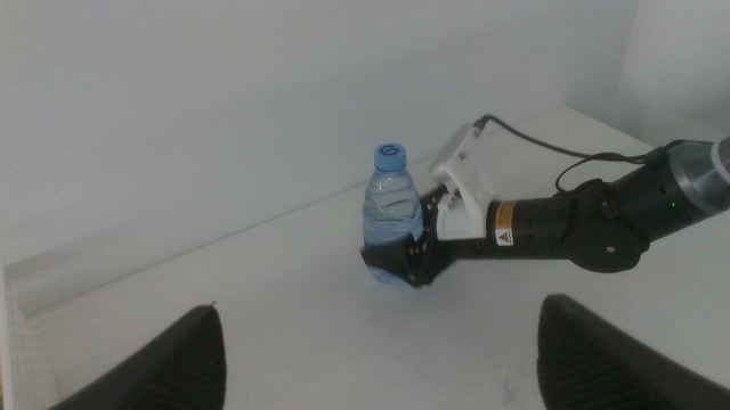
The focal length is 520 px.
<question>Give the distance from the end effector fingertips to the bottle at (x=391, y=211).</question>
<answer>40.2 centimetres</answer>
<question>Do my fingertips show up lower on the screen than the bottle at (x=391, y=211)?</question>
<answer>yes</answer>
